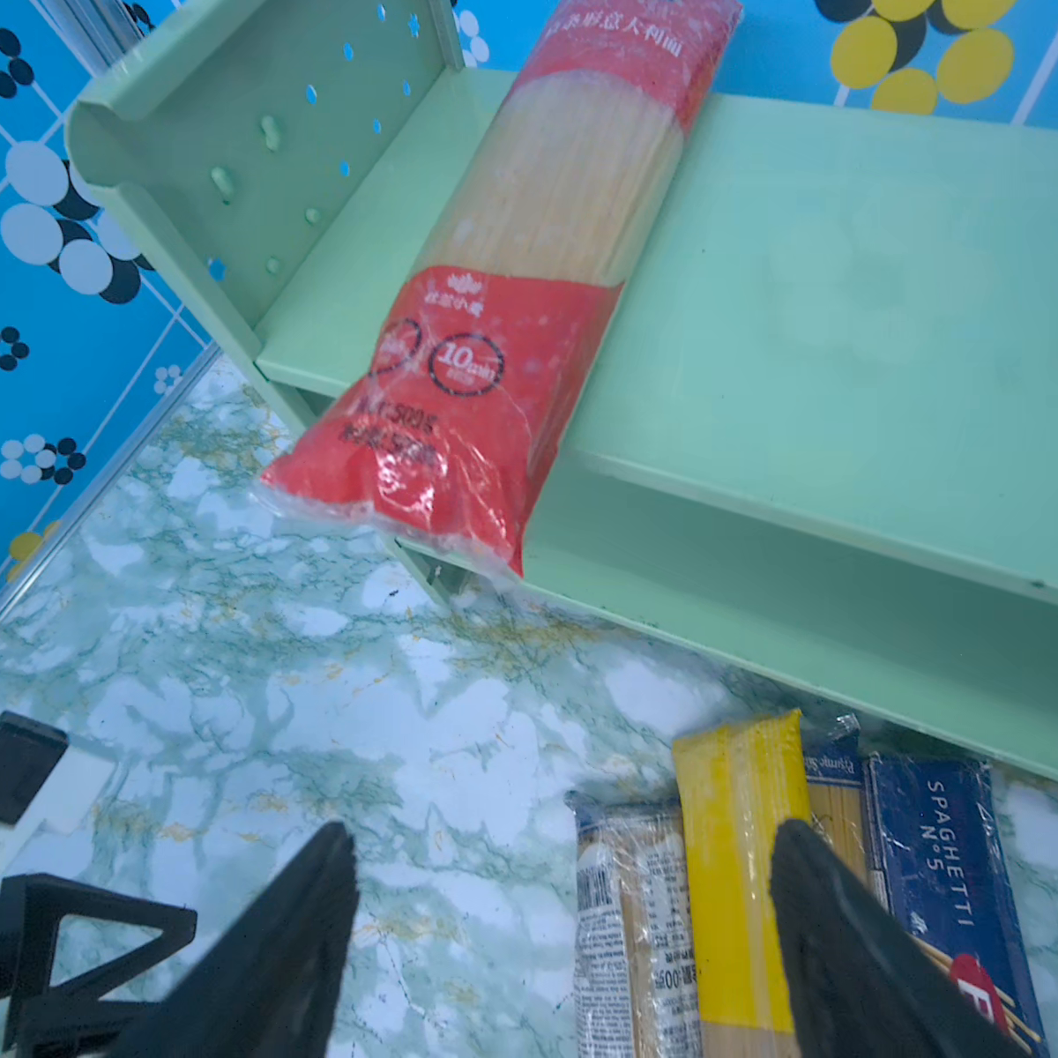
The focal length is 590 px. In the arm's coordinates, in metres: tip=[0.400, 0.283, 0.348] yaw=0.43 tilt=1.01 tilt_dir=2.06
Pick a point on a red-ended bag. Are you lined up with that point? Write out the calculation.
Red-ended bag: pixel (428, 453)
Spot straight below the gripper: (605, 877)
Offset right in the image ≈ -0.036 m
Offset up in the image ≈ 0.090 m
Image right, in the arm's axes = (cos(yaw), sin(yaw)) = (cos(0.43), sin(0.43)) = (0.909, 0.417)
Image up, in the arm's axes = (-sin(yaw), cos(yaw)) = (-0.417, 0.909)
Move = offset right × image right + offset up × image up = -0.036 × (0.909, 0.417) + 0.090 × (-0.417, 0.909) = (-0.070, 0.067) m
Target = tip + move = (0.400, 0.283) + (-0.070, 0.067) = (0.330, 0.350) m
Length of the move = √((-0.070)² + 0.067²) = 0.097 m
Lined up (within 0.02 m)? 0.097 ≥ 0.02, so no
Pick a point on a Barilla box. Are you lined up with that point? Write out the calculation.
Barilla box: pixel (934, 846)
Spot straight below the gripper: (605, 877)
Offset right in the image ≈ 0.187 m
Offset up in the image ≈ 0.013 m
Image right, in the arm's axes = (cos(yaw), sin(yaw)) = (cos(0.43), sin(0.43)) = (0.909, 0.417)
Image up, in the arm's axes = (-sin(yaw), cos(yaw)) = (-0.417, 0.909)
Move = offset right × image right + offset up × image up = 0.187 × (0.909, 0.417) + 0.013 × (-0.417, 0.909) = (0.165, 0.090) m
Target = tip + move = (0.400, 0.283) + (0.165, 0.090) = (0.565, 0.373) m
Length of the move = √(0.165² + 0.090²) = 0.188 m
Lined up (within 0.02 m)? 0.188 ≥ 0.02, so no
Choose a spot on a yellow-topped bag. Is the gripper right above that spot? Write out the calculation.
Yellow-topped bag: pixel (740, 765)
Spot straight below the gripper: (605, 877)
Offset right in the image ≈ 0.085 m
Offset up in the image ≈ 0.055 m
Image right, in the arm's axes = (cos(yaw), sin(yaw)) = (cos(0.43), sin(0.43)) = (0.909, 0.417)
Image up, in the arm's axes = (-sin(yaw), cos(yaw)) = (-0.417, 0.909)
Move = offset right × image right + offset up × image up = 0.085 × (0.909, 0.417) + 0.055 × (-0.417, 0.909) = (0.054, 0.085) m
Target = tip + move = (0.400, 0.283) + (0.054, 0.085) = (0.454, 0.368) m
Length of the move = √(0.054² + 0.085²) = 0.101 m
Lined up (within 0.02 m)? 0.101 ≥ 0.02, so no
